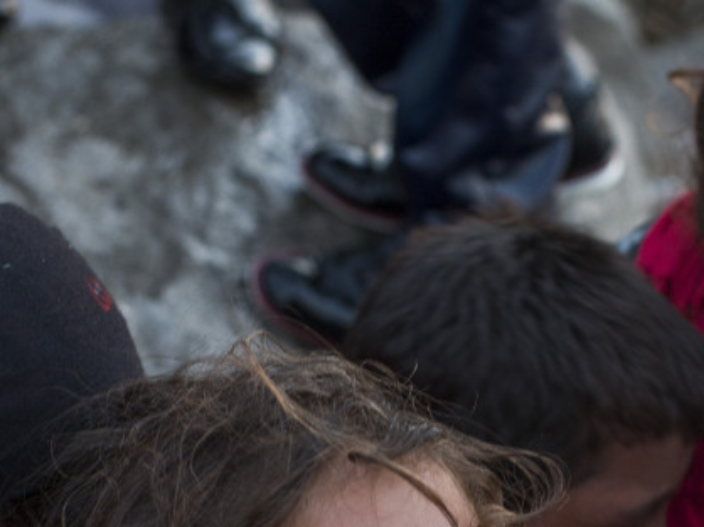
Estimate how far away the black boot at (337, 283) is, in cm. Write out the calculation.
Edge pixels: (251, 272), (404, 241)
Physical size ~ 12.5 cm
Size in pixels = sqrt((404 - 251)**2 + (272 - 241)**2) = 156 px
Focal length ~ 2870 px
Distance = focal length * physical size / size in pixels = 2870 * 12.5 / 156 = 230.0 cm
